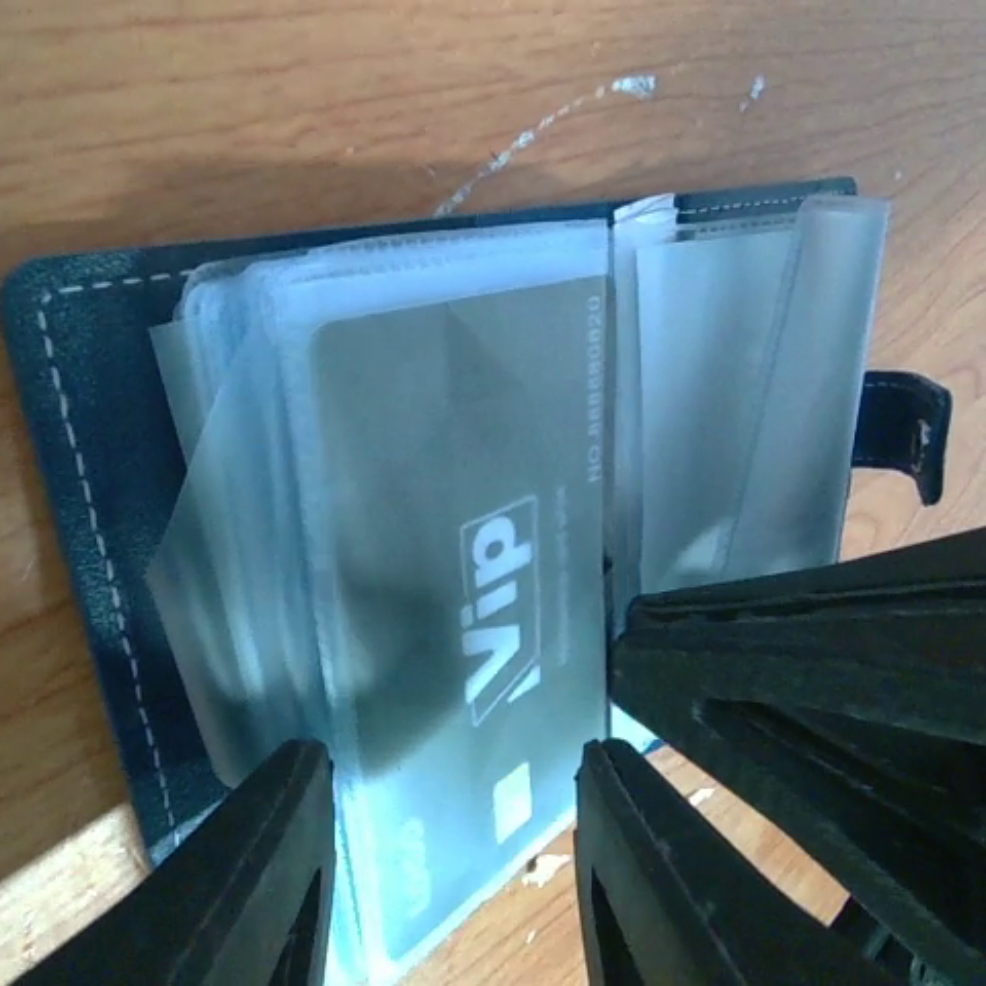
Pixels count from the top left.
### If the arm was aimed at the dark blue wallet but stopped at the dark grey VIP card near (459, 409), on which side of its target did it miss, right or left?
right

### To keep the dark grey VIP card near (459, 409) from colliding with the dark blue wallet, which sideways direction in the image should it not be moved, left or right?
left

